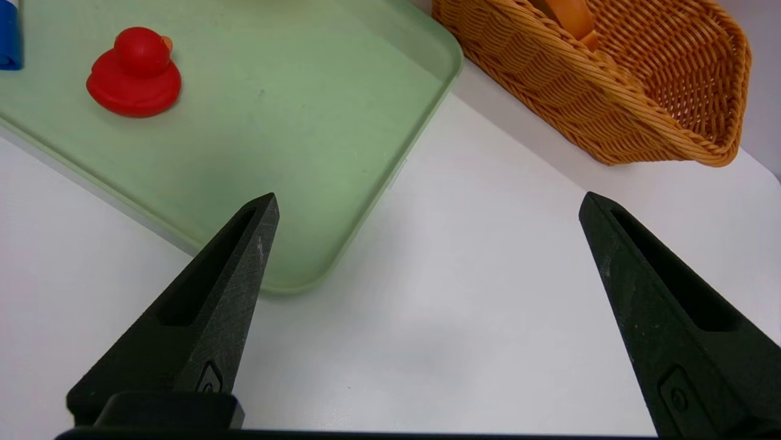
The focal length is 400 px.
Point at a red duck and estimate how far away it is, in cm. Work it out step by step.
Location: (134, 73)
Edge pixels: (120, 114), (156, 33)
Size in pixels = √((156 - 120)² + (114 - 33)²) = 89 px
Actual size ≈ 5.0 cm
Depth = focal length × actual size / size in pixels = 400 × 5.0 / 89 = 22.5 cm
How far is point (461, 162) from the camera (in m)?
0.317
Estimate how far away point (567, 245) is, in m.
0.325
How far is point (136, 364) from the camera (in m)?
0.063
